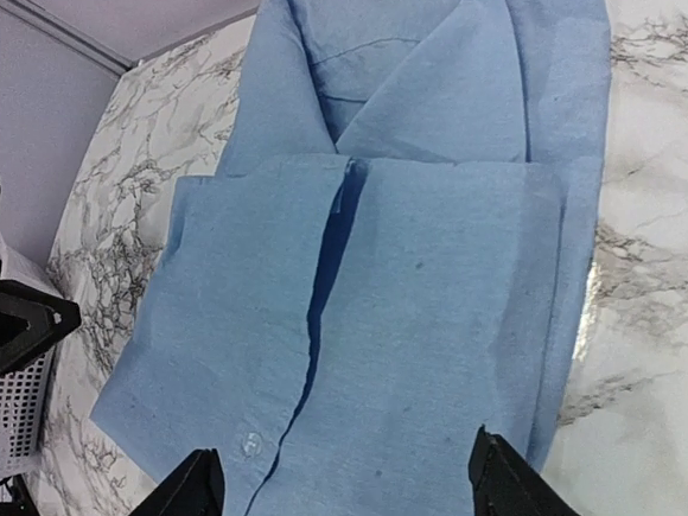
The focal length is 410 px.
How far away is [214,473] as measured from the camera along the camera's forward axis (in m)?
0.09

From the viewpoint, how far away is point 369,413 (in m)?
0.17

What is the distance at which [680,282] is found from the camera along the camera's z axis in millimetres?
133

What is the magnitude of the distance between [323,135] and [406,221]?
0.08 m

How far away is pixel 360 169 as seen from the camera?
0.658 ft

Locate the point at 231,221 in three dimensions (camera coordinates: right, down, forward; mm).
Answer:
(-66, -22, 234)

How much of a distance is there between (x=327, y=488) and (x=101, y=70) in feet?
2.57

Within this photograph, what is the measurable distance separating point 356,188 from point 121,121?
1.593 ft

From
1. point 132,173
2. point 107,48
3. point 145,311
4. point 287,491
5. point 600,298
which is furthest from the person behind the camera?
point 107,48

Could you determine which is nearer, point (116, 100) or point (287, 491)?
point (287, 491)

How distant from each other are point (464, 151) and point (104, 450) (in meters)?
0.40

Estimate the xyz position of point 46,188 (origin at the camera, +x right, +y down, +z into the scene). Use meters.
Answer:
(-0.511, -0.123, 0.569)

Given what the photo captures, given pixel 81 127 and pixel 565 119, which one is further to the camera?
pixel 81 127

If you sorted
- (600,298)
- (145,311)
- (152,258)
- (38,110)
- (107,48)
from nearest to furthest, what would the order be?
(600,298), (145,311), (152,258), (38,110), (107,48)

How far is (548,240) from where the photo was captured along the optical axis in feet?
0.50

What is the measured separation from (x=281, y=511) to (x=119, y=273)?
31.1 cm

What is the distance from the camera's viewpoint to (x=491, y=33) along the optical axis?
7.41 inches

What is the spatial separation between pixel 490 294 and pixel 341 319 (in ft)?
0.23

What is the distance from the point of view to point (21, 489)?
0.43 m

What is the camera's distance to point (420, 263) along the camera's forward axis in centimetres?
17.7

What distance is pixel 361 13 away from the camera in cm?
24.7

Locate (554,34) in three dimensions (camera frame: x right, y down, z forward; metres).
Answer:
(0.124, -0.130, 0.193)
